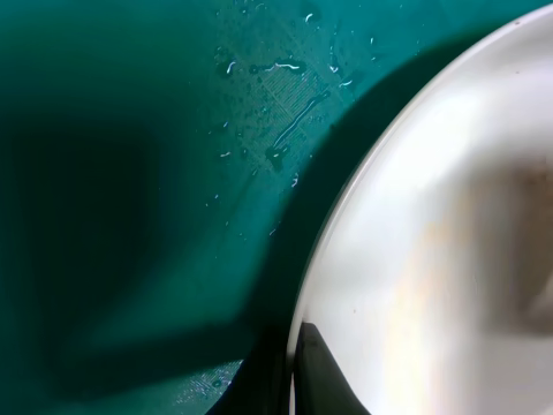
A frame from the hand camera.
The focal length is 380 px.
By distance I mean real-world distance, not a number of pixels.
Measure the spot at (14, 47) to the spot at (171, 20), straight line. 3.0 cm
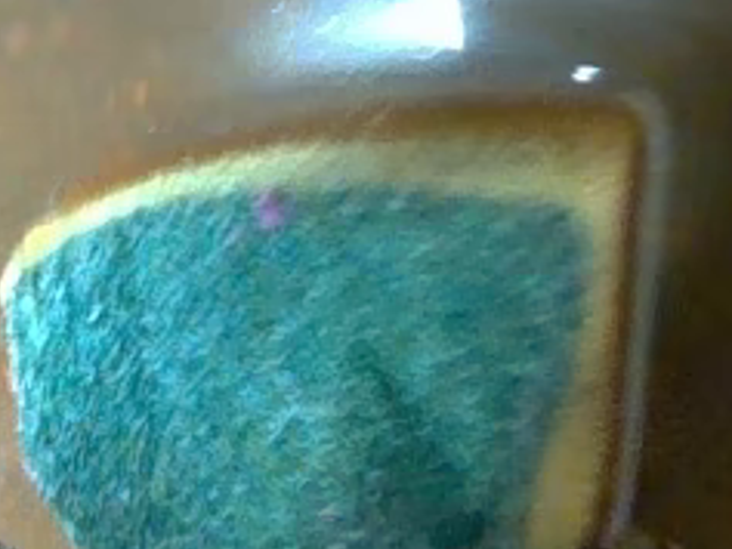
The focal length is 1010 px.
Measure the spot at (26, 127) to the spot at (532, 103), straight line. 5.4 cm
